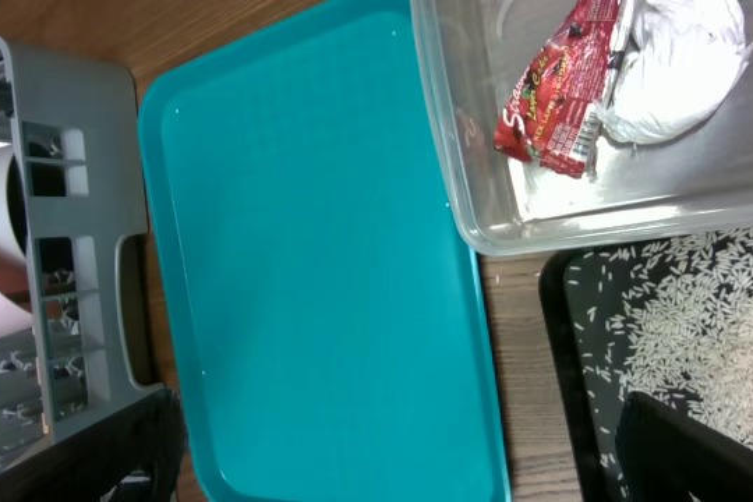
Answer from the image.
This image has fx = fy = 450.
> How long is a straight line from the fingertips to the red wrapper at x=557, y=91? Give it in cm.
23.2 centimeters
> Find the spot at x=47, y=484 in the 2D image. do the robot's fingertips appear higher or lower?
Higher
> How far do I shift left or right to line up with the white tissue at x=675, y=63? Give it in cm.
Right: 13.7 centimeters
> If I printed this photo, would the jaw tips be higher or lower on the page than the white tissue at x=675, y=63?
Lower
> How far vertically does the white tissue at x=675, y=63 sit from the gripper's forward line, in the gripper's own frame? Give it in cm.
Up: 6.3 centimeters
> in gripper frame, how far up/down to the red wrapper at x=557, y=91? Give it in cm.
Up: 4.6 centimeters
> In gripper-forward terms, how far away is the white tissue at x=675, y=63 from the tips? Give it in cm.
17.1 centimeters
